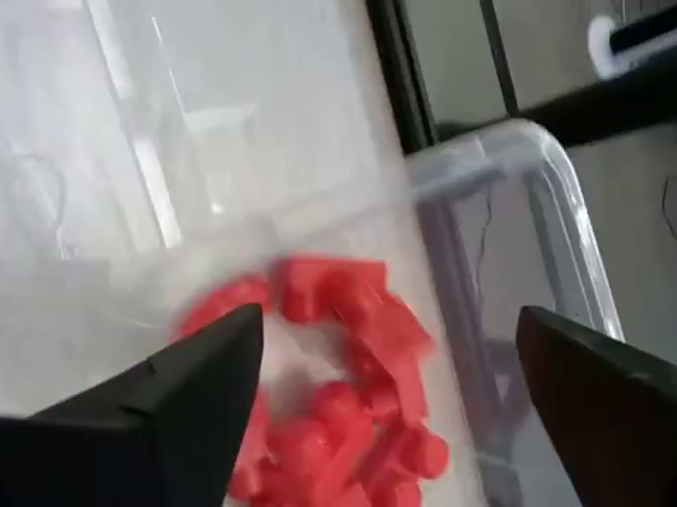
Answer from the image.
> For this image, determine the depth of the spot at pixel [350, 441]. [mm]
254 mm
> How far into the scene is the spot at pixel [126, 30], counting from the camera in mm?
253 mm
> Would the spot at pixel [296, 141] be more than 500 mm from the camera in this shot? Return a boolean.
false
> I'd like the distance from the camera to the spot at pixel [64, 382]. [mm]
228 mm
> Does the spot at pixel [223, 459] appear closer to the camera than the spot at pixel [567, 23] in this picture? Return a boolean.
true
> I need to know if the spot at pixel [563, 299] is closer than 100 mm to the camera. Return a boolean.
false
